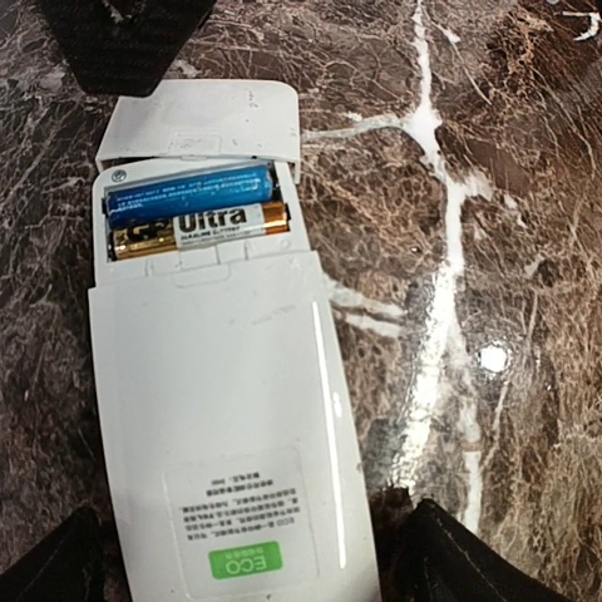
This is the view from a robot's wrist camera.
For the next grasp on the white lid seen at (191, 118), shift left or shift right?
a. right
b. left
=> b. left
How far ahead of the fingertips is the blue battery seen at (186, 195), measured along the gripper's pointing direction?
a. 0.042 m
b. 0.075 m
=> a. 0.042 m
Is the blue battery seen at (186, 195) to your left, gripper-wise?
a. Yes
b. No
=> a. Yes
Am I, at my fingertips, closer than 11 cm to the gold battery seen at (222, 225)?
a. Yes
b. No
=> a. Yes
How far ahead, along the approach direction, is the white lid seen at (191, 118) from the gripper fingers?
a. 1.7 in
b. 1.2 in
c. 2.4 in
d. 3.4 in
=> c. 2.4 in
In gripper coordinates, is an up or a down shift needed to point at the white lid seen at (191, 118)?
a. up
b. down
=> a. up
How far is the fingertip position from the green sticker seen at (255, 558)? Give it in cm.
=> 1.4 cm
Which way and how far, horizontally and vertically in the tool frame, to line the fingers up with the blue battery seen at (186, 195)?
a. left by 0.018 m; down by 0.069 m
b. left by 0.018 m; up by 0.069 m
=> b. left by 0.018 m; up by 0.069 m
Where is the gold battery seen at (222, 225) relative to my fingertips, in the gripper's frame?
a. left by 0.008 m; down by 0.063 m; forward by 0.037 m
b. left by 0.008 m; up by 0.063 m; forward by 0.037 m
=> b. left by 0.008 m; up by 0.063 m; forward by 0.037 m
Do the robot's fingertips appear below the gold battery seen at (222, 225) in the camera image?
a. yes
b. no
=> a. yes
